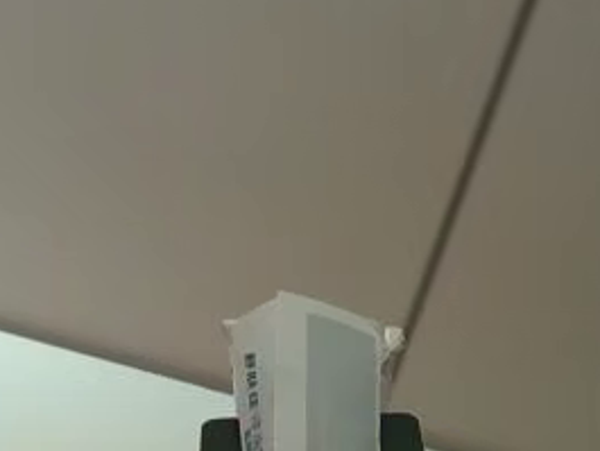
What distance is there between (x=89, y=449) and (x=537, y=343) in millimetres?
255

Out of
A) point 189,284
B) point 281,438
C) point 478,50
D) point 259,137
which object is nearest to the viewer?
point 281,438

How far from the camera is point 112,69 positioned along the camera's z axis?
0.46m

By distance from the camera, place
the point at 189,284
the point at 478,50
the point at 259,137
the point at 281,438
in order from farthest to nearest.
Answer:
the point at 189,284, the point at 259,137, the point at 478,50, the point at 281,438

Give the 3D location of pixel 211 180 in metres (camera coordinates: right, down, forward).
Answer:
(-0.047, -0.023, 0.478)

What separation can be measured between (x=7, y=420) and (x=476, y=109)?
0.30 m

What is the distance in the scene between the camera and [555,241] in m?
0.45

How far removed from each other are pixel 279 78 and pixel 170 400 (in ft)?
0.70

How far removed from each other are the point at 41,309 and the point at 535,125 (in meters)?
0.31

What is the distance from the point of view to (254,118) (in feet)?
1.49

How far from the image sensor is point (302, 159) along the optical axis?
46.0cm

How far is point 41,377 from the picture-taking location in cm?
52.4

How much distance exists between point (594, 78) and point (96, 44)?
23.7 centimetres

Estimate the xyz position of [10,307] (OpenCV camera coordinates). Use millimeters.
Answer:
(-181, 51, 552)

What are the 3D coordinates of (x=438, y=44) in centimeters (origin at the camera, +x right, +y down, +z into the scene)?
(6.2, -8.0, 41.6)

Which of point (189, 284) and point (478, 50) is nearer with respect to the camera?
point (478, 50)

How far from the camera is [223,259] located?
502 millimetres

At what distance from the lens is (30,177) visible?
501 mm

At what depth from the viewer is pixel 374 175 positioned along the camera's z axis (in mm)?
454

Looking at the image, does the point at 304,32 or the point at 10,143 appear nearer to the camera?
the point at 304,32

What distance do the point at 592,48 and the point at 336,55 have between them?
0.11 m

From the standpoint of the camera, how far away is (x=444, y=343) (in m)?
0.49

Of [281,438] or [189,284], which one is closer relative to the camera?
[281,438]
